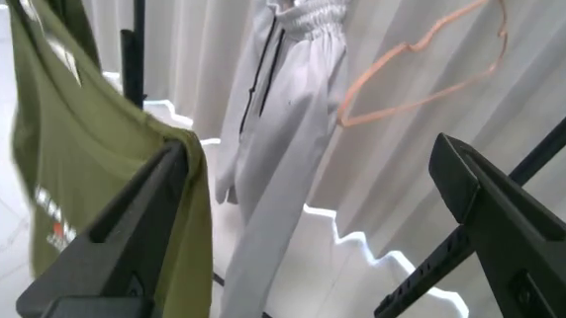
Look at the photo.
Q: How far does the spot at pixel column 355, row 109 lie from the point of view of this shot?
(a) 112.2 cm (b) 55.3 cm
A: a
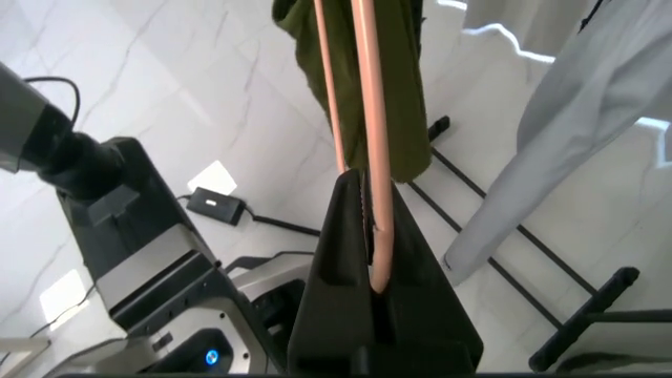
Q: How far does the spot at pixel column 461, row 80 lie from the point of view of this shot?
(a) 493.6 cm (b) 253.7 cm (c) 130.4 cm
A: c
